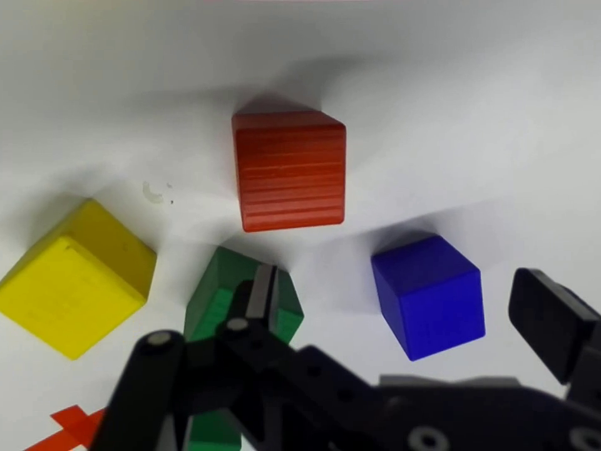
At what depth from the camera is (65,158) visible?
0.728ft

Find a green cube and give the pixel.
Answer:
(213, 319)

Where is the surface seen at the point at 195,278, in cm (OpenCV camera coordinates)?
(-6.4, 3.2, 26.1)

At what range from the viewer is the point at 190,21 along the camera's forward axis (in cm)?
20.8

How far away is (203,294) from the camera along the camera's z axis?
0.234 m

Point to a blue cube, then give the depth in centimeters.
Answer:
(431, 300), 23.9 centimeters

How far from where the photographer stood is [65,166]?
22.4 cm

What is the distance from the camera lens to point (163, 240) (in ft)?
0.815

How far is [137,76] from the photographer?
0.213 meters

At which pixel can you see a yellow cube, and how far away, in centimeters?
(69,284), 19.6 centimeters

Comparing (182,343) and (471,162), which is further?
(471,162)

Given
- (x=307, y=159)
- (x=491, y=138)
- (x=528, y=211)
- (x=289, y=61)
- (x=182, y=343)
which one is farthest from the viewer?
(x=528, y=211)

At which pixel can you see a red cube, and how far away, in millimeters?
(291, 172), 195 millimeters

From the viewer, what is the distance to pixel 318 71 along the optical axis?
22.8cm

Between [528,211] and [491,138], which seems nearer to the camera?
[491,138]

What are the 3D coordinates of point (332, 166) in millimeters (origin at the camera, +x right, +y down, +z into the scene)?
(15, -27, 197)

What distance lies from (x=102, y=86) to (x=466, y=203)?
0.222 meters

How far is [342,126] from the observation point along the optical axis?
19.2 centimetres

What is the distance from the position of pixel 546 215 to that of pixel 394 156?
124 millimetres

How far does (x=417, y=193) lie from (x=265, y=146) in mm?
120

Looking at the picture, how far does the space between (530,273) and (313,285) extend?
0.502 feet
